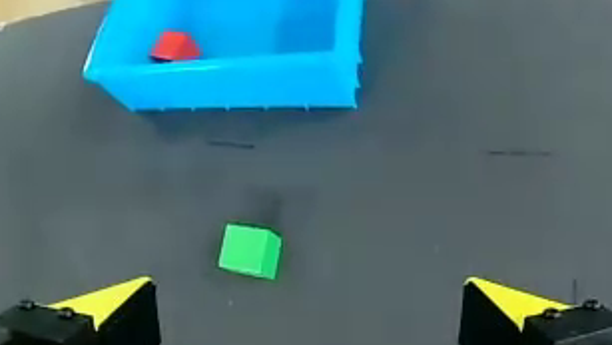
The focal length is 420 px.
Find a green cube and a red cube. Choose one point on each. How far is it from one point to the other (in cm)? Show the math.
Green cube: pixel (252, 250), depth ≈ 25.8 cm
Red cube: pixel (176, 46), depth ≈ 34.8 cm
Offset in the image plane ≈ 17.3 cm
Depth offset = 34.8 - 25.8 = 9.0 cm
Straight-line distance = sqrt(offset in the image plane^2 + depth offset^2) = sqrt(17.3^2 + 9.0^2) = 19.5 cm
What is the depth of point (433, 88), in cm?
31.0
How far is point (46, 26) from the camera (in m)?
0.487
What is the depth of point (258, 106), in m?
0.333
